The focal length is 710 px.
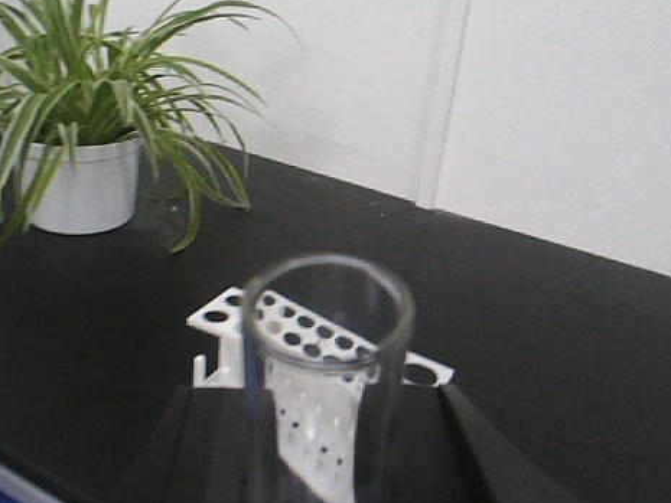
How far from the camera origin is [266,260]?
3.025 ft

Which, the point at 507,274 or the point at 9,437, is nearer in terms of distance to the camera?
the point at 9,437

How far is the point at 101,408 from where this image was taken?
64.4cm

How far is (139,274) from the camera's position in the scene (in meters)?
0.859

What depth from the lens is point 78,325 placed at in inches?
29.64

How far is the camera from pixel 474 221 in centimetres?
111.1

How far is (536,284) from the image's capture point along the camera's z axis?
94.8cm

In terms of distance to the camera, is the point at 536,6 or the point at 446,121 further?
the point at 446,121

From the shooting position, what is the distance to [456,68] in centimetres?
104.9

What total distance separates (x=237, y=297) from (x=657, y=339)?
51.1 centimetres

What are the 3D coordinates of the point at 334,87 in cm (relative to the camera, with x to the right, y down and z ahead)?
(-0.3, -26.8, 115.6)

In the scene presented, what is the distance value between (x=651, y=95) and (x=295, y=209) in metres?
0.508

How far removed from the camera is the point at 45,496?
1.959ft

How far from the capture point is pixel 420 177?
113.6 centimetres

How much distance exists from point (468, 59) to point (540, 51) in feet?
0.332

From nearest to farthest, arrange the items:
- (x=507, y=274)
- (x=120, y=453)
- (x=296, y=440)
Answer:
(x=296, y=440), (x=120, y=453), (x=507, y=274)

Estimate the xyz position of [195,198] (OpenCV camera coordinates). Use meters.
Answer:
(-0.190, -0.073, 0.960)

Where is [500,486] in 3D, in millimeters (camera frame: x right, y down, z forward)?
(19, 28, 86)

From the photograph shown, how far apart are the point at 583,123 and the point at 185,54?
2.276 feet

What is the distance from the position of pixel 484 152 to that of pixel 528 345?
36.4cm

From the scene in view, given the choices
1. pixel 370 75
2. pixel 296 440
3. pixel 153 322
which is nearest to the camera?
pixel 296 440

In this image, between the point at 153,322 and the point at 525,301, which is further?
the point at 525,301

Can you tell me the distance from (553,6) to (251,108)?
52.2 centimetres
